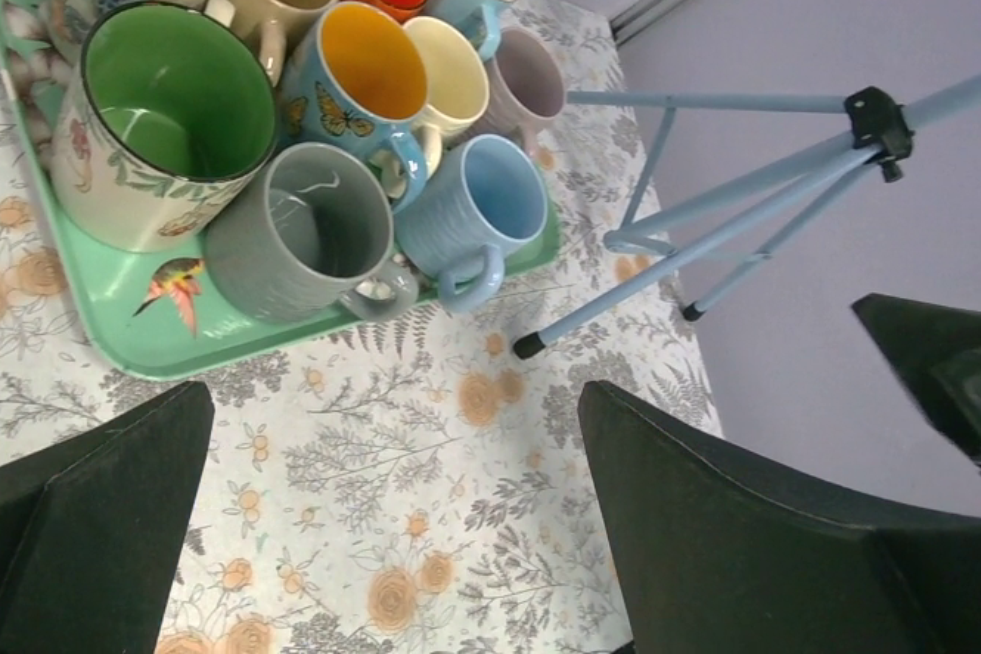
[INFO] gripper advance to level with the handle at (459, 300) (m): 0.236
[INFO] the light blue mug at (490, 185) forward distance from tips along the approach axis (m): 0.340
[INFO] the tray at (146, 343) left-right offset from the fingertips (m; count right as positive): -0.158
